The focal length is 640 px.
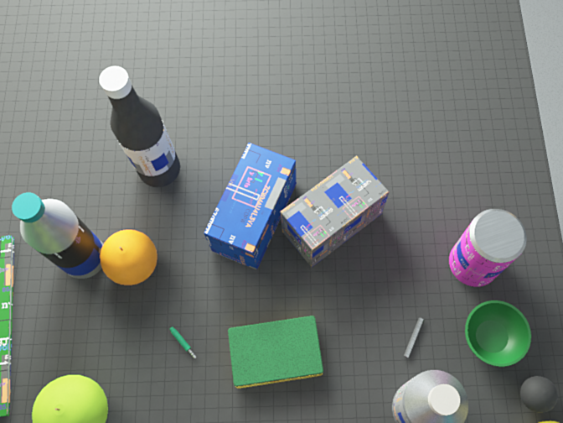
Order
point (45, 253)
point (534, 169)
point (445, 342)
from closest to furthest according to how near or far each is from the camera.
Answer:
point (45, 253), point (445, 342), point (534, 169)

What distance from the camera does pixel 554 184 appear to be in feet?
6.05

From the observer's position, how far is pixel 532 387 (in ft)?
2.48

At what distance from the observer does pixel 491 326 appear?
0.81 metres

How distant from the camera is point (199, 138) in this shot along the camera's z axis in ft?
3.05

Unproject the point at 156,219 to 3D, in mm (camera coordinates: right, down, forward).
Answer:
(-171, 11, 887)

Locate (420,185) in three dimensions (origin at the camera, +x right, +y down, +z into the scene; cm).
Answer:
(19.5, -3.6, 89.1)

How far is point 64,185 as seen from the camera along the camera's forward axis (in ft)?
2.98

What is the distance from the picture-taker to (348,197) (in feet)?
2.64

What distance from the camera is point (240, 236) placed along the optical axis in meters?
0.79

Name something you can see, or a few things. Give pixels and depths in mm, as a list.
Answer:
- bottle (431, 399): 646 mm
- box (251, 206): 806 mm
- ball (539, 394): 748 mm

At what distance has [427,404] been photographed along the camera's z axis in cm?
66.3

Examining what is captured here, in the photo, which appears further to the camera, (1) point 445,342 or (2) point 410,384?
(1) point 445,342

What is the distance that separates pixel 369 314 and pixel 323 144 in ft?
0.82

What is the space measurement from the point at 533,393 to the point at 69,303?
1.943 feet

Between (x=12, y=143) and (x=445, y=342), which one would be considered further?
(x=12, y=143)

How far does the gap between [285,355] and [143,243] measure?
226mm

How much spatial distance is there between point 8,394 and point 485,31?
84.2cm
